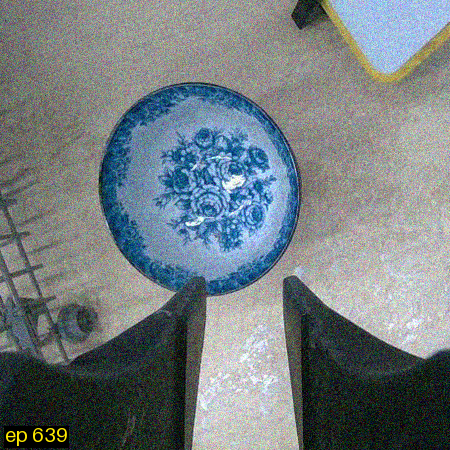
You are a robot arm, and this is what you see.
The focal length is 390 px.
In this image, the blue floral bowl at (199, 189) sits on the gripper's left.
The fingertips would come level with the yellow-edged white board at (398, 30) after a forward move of 162 millimeters.
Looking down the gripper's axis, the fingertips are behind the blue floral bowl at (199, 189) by 108 millimeters.
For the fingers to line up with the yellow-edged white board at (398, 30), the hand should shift 93 millimeters right.
